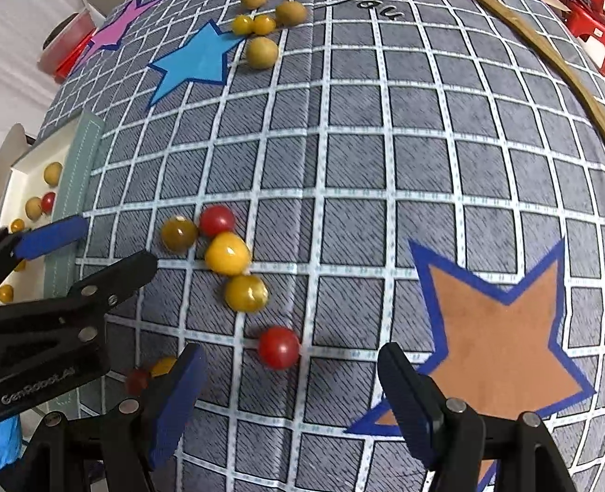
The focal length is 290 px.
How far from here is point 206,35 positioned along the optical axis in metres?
0.230

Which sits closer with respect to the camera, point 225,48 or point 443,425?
point 443,425

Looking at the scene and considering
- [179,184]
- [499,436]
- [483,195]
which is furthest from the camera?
[179,184]

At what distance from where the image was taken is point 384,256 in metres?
0.147

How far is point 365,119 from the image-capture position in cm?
16.7

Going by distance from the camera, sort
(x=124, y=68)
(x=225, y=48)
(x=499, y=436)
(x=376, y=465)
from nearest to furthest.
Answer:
(x=499, y=436)
(x=376, y=465)
(x=225, y=48)
(x=124, y=68)

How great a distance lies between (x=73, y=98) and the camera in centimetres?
28.4

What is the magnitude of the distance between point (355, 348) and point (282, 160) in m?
0.116

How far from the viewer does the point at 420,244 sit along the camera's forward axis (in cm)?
14.3

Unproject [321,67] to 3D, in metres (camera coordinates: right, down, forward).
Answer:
(0.015, -0.132, 0.183)

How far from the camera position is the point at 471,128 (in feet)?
0.497

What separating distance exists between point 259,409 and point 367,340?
71 mm

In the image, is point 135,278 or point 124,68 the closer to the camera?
point 135,278

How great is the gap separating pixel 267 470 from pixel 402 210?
0.168 metres

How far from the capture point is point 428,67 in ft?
0.549

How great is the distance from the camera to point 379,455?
119mm

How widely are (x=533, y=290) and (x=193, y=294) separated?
0.201 metres

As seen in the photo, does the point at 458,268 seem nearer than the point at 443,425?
No

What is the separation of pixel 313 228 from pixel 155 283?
11.0 centimetres

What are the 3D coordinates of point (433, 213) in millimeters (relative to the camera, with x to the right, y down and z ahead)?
(71, -19, 145)

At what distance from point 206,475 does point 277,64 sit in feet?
0.980

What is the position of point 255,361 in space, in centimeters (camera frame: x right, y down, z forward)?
(-2.6, 6.3, 14.8)

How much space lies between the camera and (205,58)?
21.8 centimetres
